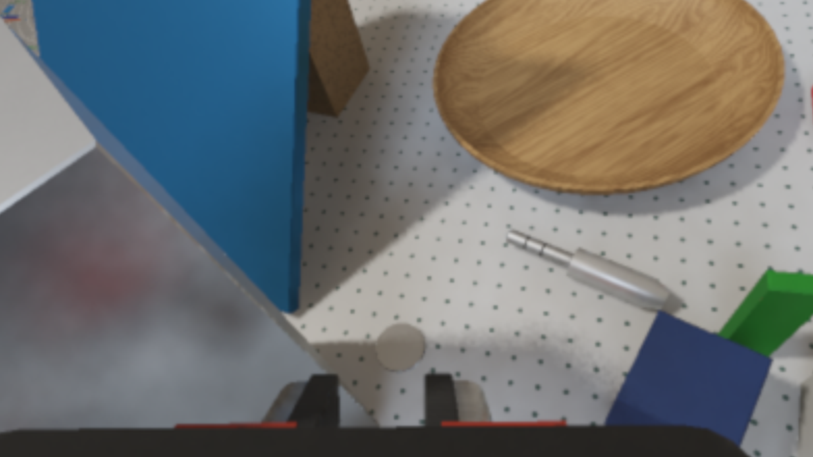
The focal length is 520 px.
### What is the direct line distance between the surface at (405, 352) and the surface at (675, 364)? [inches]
3.9

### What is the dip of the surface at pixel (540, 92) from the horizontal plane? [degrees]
0

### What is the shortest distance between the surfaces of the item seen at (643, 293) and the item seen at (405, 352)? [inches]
2.1

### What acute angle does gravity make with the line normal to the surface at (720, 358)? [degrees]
0

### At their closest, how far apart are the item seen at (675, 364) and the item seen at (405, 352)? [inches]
2.8

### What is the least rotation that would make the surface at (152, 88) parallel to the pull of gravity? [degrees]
40

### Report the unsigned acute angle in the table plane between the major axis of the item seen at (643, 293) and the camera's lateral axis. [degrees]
34

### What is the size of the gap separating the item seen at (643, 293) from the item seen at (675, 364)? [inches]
0.6

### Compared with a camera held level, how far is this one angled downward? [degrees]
54

